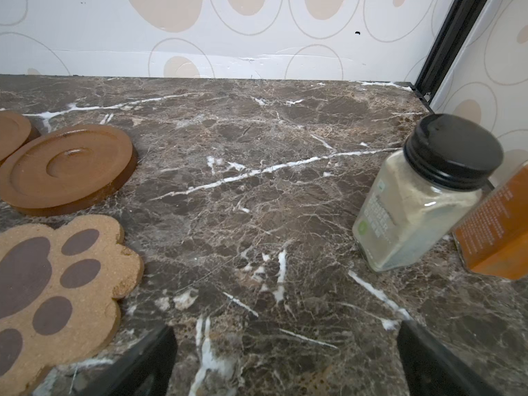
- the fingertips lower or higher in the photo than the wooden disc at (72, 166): lower
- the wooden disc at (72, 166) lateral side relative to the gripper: left
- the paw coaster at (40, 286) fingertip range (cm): 18.0
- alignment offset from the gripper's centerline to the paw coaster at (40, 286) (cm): 16.8 left, 3.2 down
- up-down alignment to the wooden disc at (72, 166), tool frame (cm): 1.7 up
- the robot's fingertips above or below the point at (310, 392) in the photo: above
